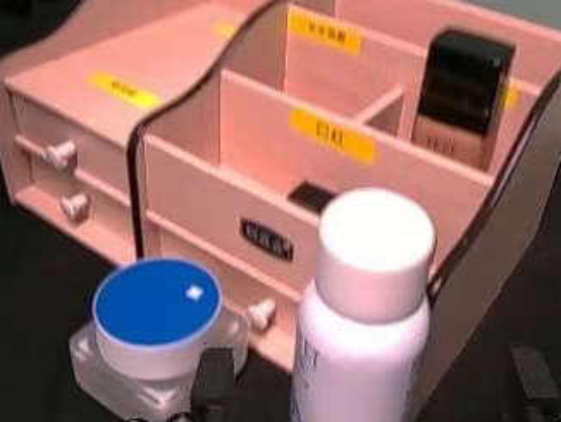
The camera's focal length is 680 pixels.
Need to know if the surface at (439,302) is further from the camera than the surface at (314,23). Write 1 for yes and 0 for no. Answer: 0
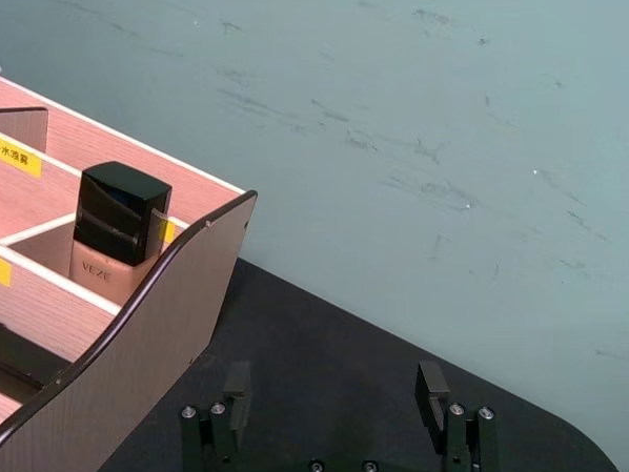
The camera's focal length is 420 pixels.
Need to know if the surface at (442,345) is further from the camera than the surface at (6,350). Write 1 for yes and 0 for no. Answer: 1
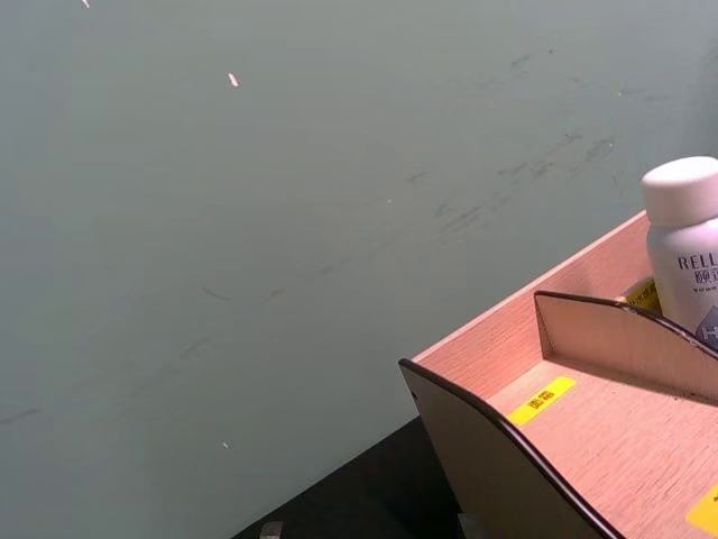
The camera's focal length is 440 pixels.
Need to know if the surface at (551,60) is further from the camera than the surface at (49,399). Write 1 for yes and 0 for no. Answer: 1
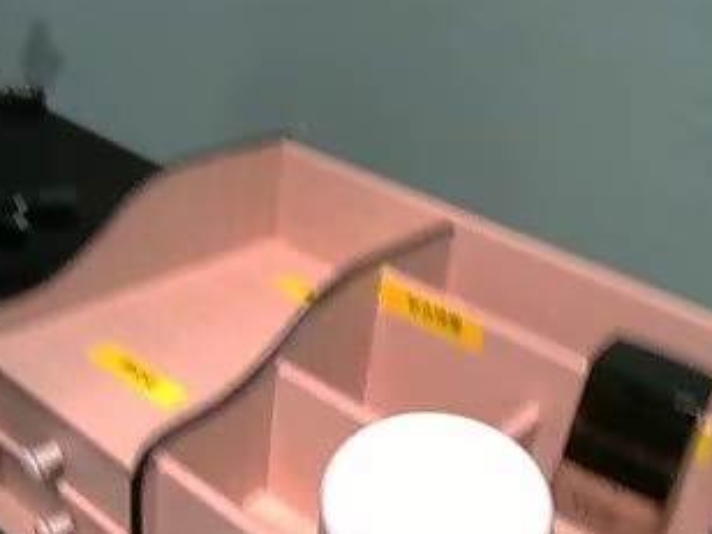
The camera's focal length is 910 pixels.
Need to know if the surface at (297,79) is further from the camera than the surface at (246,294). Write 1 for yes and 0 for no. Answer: 1
